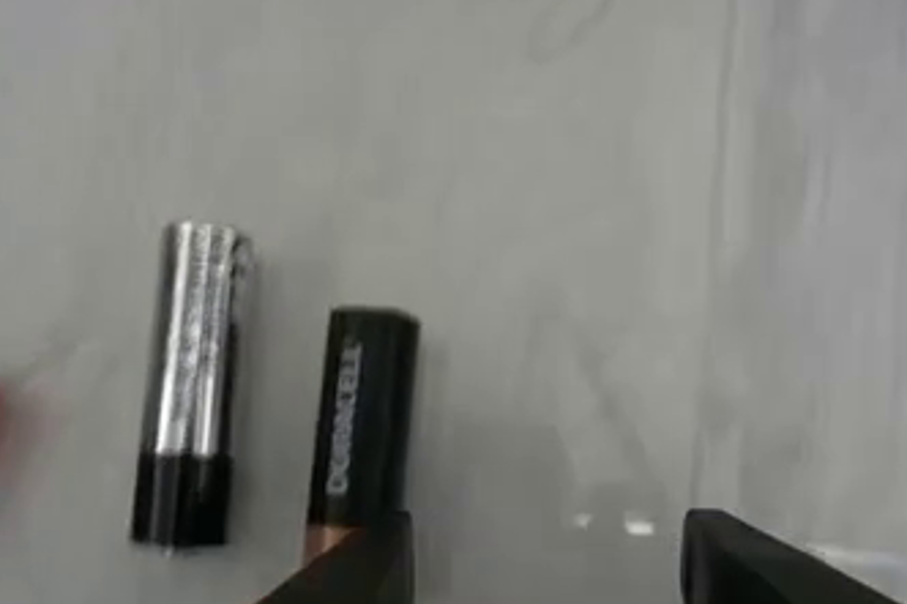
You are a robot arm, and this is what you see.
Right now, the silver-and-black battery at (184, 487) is 5 cm from the gripper tips.
